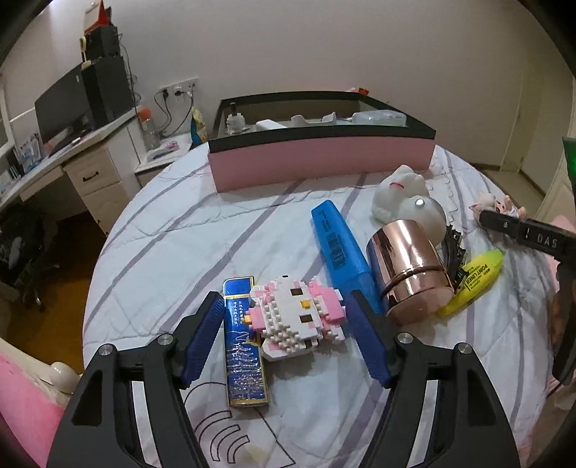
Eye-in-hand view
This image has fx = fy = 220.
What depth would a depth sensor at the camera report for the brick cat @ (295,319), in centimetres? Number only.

10.2

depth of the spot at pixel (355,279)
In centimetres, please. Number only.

12.0

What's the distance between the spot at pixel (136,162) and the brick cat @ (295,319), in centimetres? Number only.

121.1

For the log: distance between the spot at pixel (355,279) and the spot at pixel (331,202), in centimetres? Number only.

7.2

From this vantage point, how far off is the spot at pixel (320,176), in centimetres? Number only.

23.1

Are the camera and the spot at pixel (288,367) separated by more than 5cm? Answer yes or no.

Yes.

